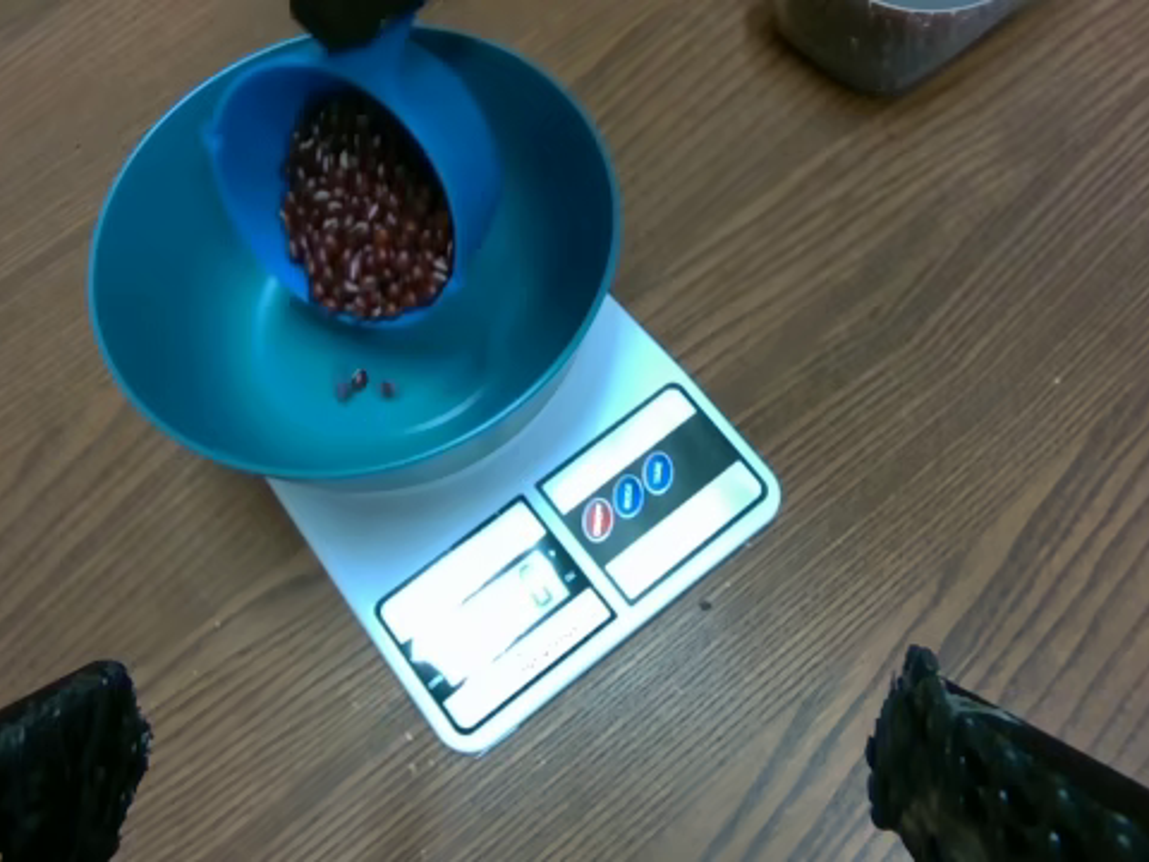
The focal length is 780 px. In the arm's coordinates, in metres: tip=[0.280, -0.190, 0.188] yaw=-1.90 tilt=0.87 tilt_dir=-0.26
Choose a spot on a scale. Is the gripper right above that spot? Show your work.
Scale: pixel (501, 566)
Going straight down, the gripper lands at: (567, 750)
Offset right in the image ≈ -0.023 m
Offset up in the image ≈ 0.061 m
Image right, in the arm's axes = (cos(yaw), sin(yaw)) = (cos(-1.90), sin(-1.90)) = (-0.323, -0.946)
Image up, in the arm's axes = (-sin(yaw), cos(yaw)) = (0.946, -0.323)
Move = offset right * image right + offset up * image up = -0.023 * (-0.323, -0.946) + 0.061 * (0.946, -0.323) = (0.065, 0.002) m
New position = tip + move = (0.280, -0.190) + (0.065, 0.002) = (0.345, -0.188) m
Distance to move = sqrt(0.065^2 + 0.002^2) = 0.065 m
Lined up (within 0.02 m)? 0.065 >= 0.02, so no
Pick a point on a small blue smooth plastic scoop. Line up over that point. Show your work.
Small blue smooth plastic scoop: pixel (388, 70)
Going straight down, the gripper lands at: (567, 750)
Offset right in the image ≈ -0.045 m
Offset up in the image ≈ 0.181 m
Image right, in the arm's axes = (cos(yaw), sin(yaw)) = (cos(-1.90), sin(-1.90)) = (-0.323, -0.946)
Image up, in the arm's axes = (-sin(yaw), cos(yaw)) = (0.946, -0.323)
Move = offset right * image right + offset up * image up = -0.045 * (-0.323, -0.946) + 0.181 * (0.946, -0.323) = (0.186, -0.016) m
New position = tip + move = (0.280, -0.190) + (0.186, -0.016) = (0.466, -0.206) m
Distance to move = sqrt(0.186^2 + (-0.016)^2) = 0.187 m
Lined up before the move (within 0.02 m)? 0.187 >= 0.02, so no
